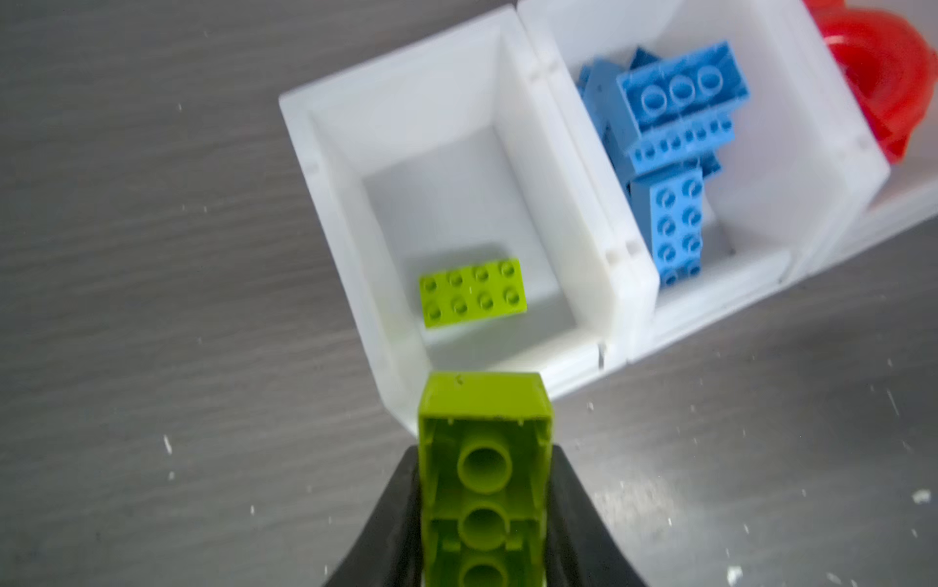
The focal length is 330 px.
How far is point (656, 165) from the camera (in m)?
0.183
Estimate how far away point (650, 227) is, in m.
0.188
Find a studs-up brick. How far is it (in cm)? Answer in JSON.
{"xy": [666, 198], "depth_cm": 17.9}
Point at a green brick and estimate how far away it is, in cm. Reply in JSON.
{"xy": [486, 414], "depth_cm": 7.3}
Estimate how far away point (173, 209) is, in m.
0.225
